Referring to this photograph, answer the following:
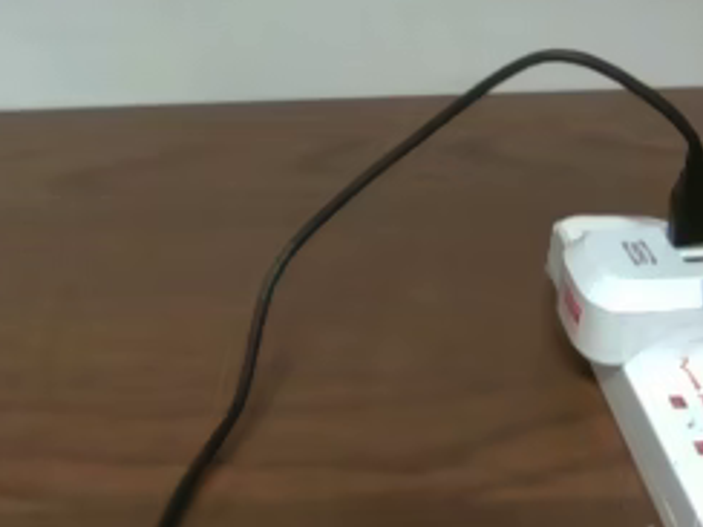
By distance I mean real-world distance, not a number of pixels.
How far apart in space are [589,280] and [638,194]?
17.9 cm

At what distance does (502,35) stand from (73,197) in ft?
0.946

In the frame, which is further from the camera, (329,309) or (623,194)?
(623,194)

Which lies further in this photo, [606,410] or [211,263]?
[211,263]

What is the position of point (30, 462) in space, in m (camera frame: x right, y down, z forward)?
(-0.117, 0.072, 0.335)

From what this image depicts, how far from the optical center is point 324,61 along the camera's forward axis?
60.2 centimetres

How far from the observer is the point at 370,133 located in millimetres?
567

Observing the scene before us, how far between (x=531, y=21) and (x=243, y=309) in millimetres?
299

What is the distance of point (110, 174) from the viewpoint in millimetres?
526

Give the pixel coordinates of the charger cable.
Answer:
(240, 390)

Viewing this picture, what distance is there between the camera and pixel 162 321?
0.407m

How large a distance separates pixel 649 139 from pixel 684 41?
0.097 m

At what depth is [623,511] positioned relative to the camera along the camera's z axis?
0.318m

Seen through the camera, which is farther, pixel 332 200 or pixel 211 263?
pixel 332 200

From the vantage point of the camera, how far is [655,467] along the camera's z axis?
317 mm

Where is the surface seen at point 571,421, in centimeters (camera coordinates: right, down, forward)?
(8.1, 5.9, 35.5)

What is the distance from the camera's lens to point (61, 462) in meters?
0.335

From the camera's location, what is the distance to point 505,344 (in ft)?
1.297
